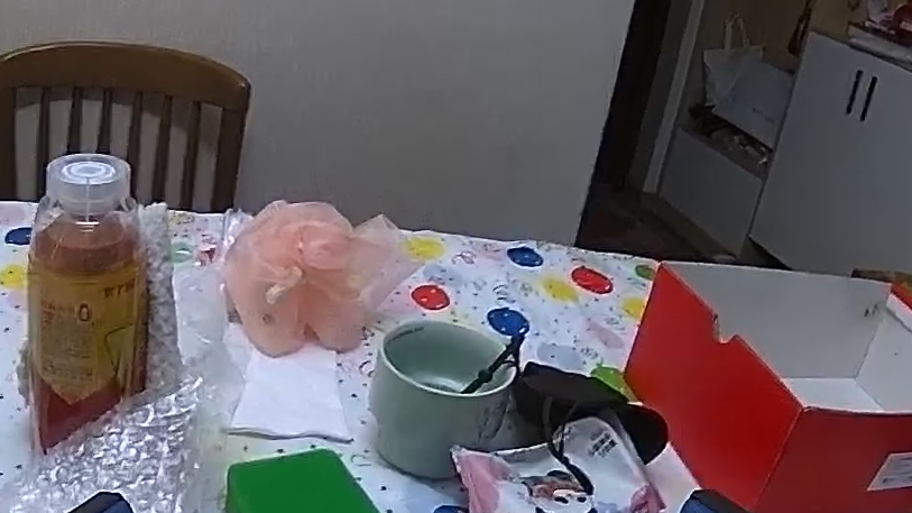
> Depth-wise, which is further back, the bubble wrap near column 150, row 450 or the pale green mug near column 425, row 414?
pale green mug
> Any idea how wide the pale green mug near column 425, row 414 is in mm? Number only.
80
